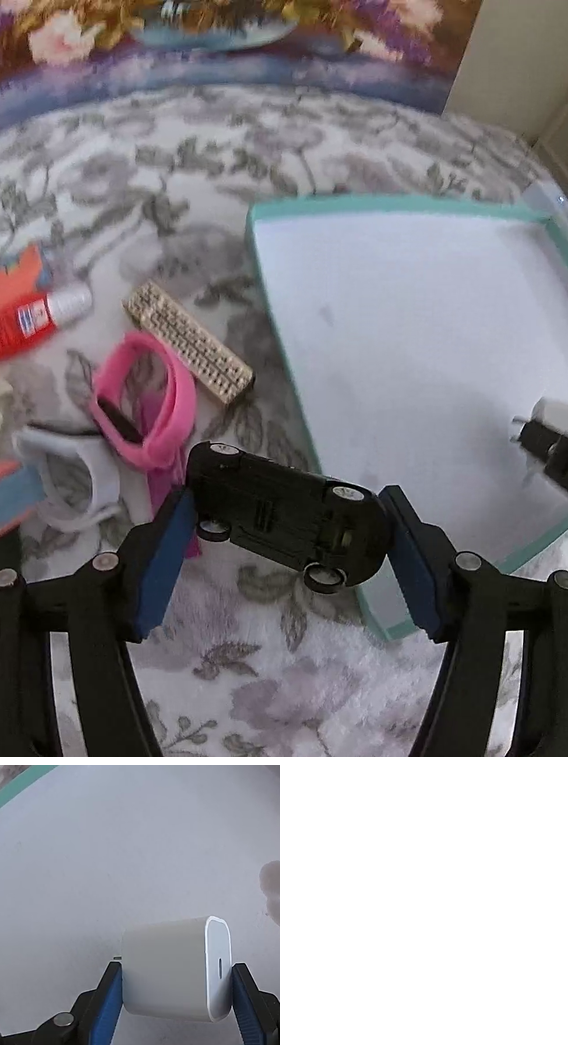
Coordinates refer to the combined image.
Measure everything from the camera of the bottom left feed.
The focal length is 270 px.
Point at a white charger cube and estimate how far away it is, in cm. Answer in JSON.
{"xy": [174, 961], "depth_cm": 10.1}
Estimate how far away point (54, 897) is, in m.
0.164
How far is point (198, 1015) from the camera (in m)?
0.095
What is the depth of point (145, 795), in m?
0.182
